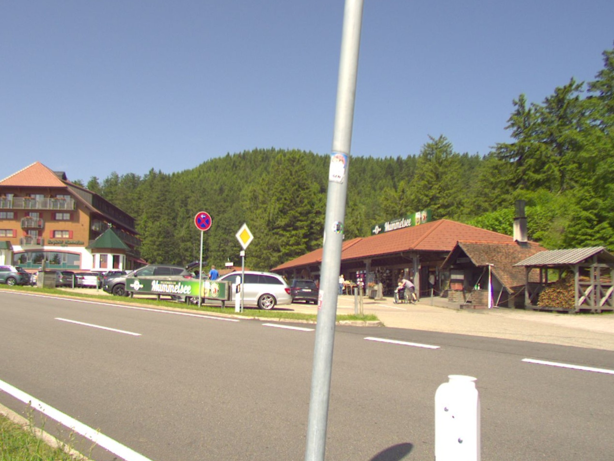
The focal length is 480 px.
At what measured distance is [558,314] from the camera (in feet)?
74.1

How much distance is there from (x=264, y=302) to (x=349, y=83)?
1707cm

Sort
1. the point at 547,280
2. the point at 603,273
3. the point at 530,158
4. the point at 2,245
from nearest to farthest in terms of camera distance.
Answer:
the point at 603,273, the point at 547,280, the point at 530,158, the point at 2,245

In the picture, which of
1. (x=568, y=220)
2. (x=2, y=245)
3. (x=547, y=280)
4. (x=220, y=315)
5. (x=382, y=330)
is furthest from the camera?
(x=2, y=245)

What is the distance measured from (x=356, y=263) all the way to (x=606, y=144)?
19.8 meters

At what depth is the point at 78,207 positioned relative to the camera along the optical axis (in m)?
75.9

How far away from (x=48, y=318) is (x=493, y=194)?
7657 cm

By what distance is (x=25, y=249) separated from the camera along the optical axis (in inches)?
2913

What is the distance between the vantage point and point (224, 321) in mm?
12433

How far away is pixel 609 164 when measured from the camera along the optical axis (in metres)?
26.6

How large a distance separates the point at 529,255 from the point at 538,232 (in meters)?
10.6

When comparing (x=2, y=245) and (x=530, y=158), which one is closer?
(x=530, y=158)

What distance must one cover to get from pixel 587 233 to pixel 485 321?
12.1 metres

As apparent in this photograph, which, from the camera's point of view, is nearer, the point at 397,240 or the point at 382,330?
the point at 382,330

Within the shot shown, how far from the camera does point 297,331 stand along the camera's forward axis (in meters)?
10.7

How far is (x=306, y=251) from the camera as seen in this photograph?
75832 mm

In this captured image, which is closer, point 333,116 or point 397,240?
point 333,116

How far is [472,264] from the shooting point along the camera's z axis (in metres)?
29.4

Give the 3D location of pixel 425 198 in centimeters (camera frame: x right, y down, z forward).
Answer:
(1640, -425, 7083)

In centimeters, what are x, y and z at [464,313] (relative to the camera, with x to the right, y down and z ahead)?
(698, 366, 2262)

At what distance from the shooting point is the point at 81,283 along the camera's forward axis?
38905 millimetres

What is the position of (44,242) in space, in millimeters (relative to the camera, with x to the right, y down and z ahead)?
(-42818, 1791, 74569)

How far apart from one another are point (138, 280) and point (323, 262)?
27477 mm
